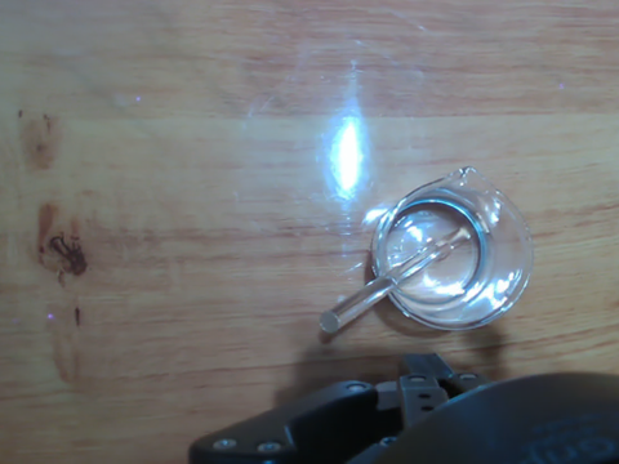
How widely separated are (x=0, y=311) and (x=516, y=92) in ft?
1.376

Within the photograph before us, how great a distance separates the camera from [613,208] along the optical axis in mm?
427

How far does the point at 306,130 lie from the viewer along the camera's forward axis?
1.436 ft

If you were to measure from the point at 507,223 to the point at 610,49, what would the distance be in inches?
5.87

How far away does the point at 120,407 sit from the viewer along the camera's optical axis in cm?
44.1

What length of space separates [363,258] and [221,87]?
0.167m

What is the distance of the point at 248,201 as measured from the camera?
1.440ft

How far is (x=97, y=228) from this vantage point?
443mm

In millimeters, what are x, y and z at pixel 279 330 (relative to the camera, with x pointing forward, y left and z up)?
(437, 23, -74)

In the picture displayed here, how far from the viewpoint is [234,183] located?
440 millimetres

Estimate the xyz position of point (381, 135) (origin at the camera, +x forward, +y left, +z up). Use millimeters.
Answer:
(435, -54, 72)

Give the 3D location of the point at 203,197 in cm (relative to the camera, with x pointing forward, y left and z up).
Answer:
(44.0, 8.0, 2.6)

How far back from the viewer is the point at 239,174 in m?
0.439

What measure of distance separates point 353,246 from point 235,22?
0.190 meters

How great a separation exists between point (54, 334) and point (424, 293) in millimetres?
278

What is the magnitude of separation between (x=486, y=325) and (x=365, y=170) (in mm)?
146

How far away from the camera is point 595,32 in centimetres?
42.9

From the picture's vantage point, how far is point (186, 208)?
1.446 ft
